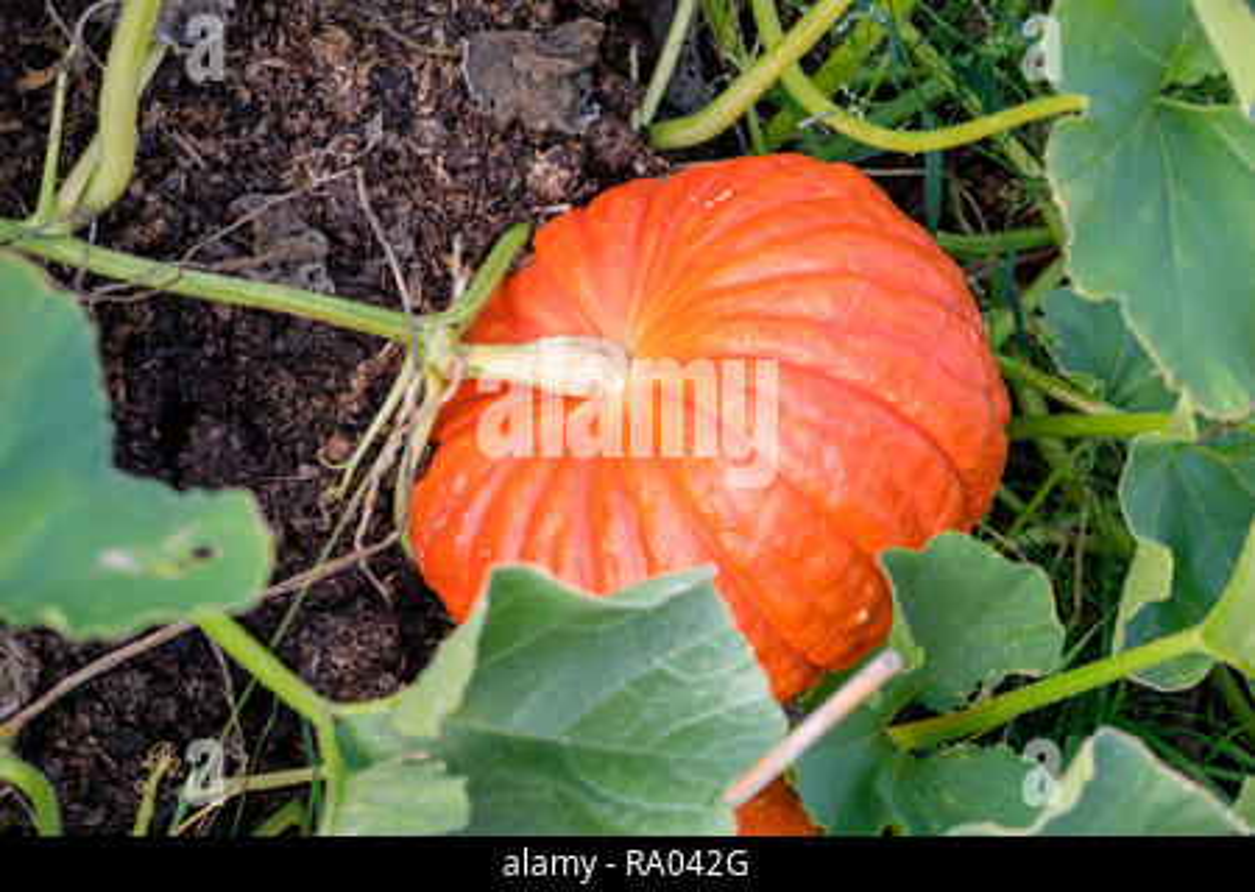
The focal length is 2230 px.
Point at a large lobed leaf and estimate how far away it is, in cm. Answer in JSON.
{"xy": [570, 714], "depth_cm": 90.2}
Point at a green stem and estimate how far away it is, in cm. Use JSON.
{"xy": [1041, 692], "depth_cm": 103.1}
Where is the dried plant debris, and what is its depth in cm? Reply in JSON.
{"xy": [536, 76], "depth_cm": 113.5}
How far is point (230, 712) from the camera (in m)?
1.113
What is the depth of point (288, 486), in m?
1.118
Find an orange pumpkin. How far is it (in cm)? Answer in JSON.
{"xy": [826, 391], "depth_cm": 101.6}
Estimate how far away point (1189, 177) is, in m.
0.987
